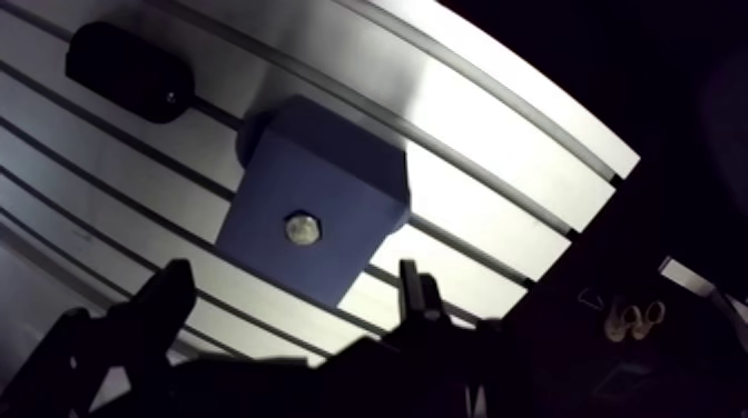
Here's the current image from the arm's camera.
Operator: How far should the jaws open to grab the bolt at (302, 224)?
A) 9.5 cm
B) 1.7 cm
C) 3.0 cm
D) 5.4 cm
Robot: B) 1.7 cm
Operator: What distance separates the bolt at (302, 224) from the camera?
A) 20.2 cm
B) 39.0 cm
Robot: A) 20.2 cm
